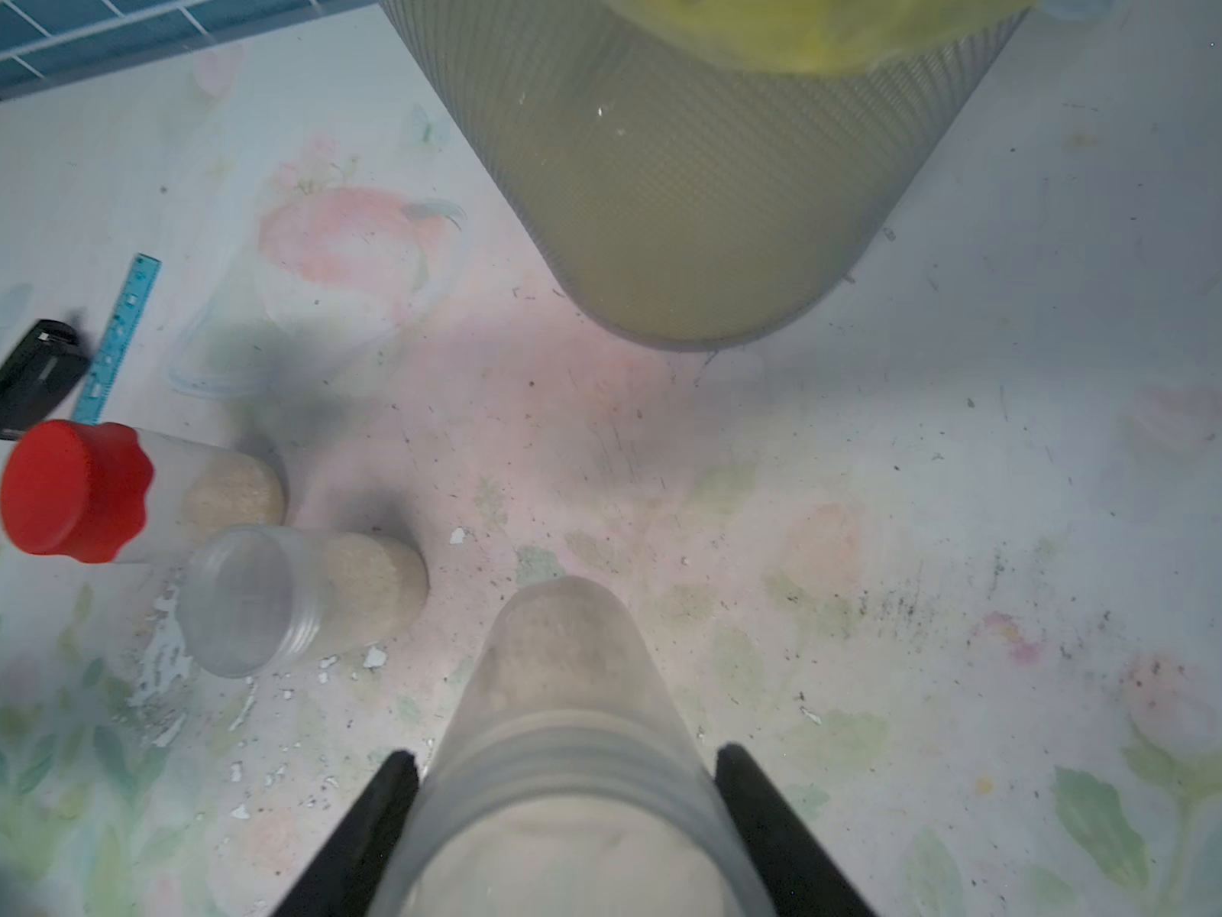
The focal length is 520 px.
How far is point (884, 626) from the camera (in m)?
0.277
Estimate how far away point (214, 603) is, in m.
0.236
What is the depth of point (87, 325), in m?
0.455
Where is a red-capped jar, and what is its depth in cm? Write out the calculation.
Location: (112, 491)
Endpoints: (138, 562), (146, 431)
Apparent span = √((146 - 138)² + (562 - 431)²) = 131 px
Actual span ≈ 6.9 cm
Depth = focal length · actual span / apparent span = 520 · 6.9 / 131 = 27.4 cm
